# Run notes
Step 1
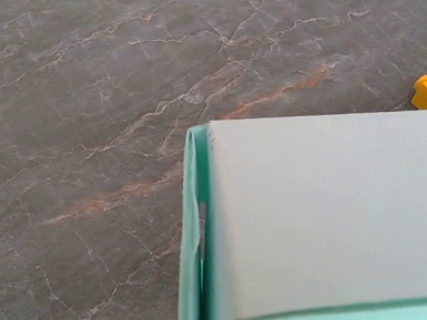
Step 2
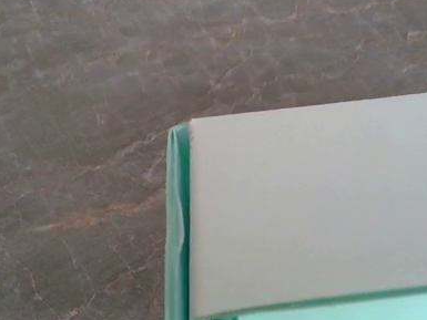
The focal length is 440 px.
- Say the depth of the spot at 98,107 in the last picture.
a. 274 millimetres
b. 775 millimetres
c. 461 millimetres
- a
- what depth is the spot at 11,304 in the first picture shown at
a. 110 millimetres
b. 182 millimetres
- b
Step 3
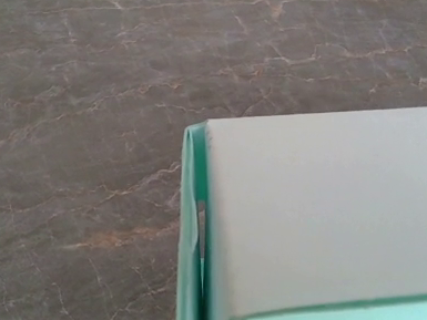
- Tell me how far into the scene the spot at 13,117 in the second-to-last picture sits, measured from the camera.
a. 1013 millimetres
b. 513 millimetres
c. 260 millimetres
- c
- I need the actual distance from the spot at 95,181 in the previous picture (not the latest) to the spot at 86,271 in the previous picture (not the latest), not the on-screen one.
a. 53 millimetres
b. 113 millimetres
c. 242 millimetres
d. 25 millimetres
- a
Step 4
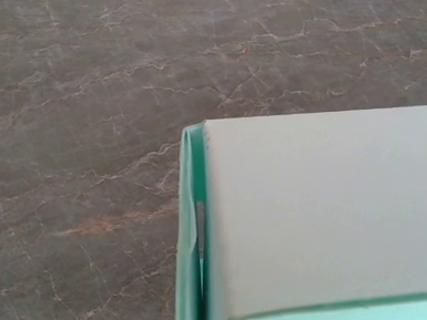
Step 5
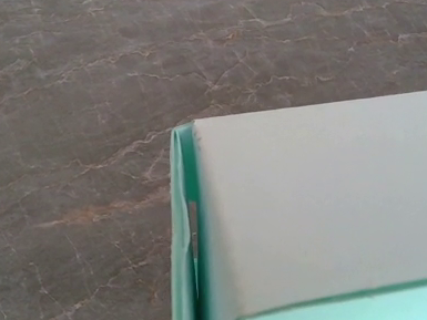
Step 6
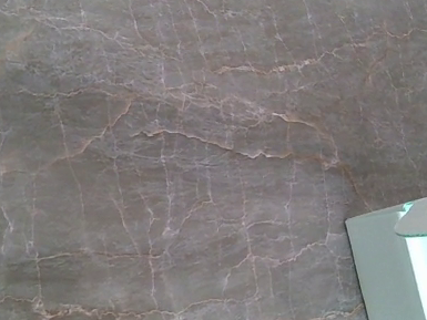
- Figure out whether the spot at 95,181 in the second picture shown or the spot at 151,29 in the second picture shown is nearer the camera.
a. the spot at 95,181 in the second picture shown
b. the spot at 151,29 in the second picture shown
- a
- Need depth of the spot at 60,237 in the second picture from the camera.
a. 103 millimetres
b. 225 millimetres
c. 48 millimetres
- b
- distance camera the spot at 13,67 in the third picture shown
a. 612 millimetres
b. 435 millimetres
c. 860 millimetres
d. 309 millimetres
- d
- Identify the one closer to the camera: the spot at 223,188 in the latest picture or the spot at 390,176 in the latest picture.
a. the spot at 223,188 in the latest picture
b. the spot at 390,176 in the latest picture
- a
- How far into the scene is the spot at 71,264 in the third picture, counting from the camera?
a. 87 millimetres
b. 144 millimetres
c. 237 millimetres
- c
